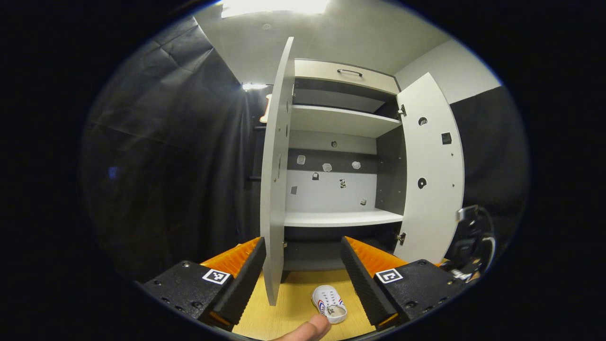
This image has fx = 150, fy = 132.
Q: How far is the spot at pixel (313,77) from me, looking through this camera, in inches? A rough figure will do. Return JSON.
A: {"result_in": 18}
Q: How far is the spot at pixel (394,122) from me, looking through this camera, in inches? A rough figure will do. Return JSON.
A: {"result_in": 20}
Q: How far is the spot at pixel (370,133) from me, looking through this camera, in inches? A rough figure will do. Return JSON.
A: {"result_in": 26}
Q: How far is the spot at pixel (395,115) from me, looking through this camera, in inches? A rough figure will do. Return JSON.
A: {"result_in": 20}
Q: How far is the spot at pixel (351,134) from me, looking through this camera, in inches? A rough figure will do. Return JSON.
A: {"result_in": 28}
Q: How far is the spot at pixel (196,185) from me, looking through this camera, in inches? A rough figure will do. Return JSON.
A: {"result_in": 23}
